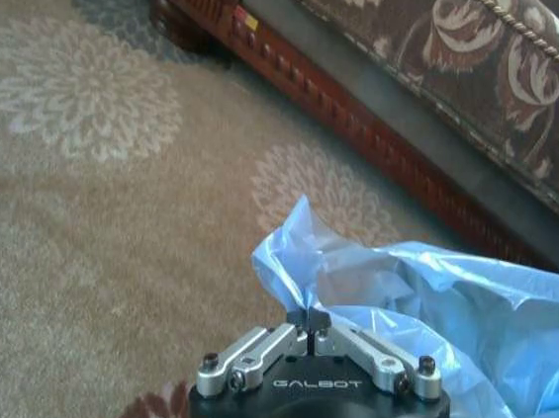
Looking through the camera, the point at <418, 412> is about 10.9 cm away.
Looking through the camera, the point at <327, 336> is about 16.1 cm away.
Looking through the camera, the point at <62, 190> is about 47.2 cm away.
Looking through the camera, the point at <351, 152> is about 99.8 cm away.
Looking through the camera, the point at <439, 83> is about 63.7 cm away.
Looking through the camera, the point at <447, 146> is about 76.7 cm away.
